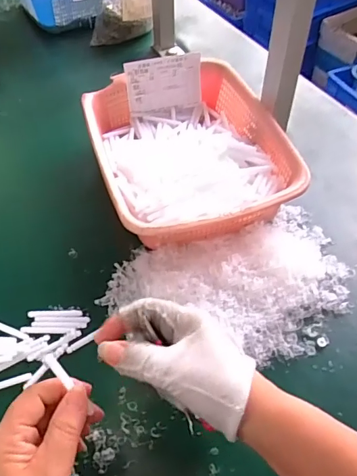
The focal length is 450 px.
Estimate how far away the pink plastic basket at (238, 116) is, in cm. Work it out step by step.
Endpoints: (108, 194), (286, 135)
Physical size ≈ 24.1 cm
Size in pixels = √((286 − 108)² + (194 − 135)²) = 188 px
Depth = focal length × physical size ÷ size in pixels = 450 × 24.1 ÷ 188 = 57.7 cm
